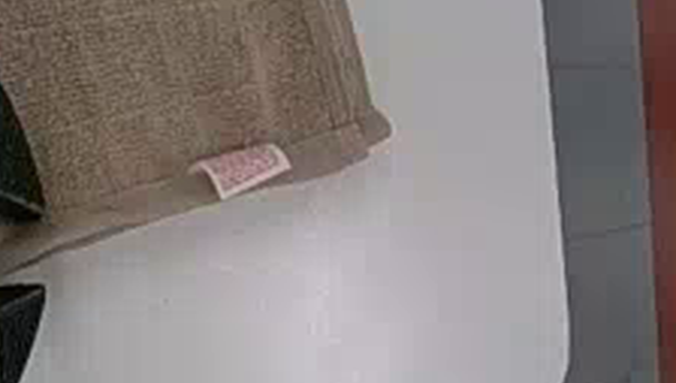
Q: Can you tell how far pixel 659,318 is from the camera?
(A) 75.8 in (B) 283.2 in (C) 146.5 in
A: A
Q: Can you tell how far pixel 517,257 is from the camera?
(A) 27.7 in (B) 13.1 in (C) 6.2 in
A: B
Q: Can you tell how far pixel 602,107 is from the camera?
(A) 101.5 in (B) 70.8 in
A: B
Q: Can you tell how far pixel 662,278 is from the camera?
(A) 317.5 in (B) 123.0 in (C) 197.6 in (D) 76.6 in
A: D
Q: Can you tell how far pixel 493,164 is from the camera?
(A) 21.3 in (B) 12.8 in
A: B
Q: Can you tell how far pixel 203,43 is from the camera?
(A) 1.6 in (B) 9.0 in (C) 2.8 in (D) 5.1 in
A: B
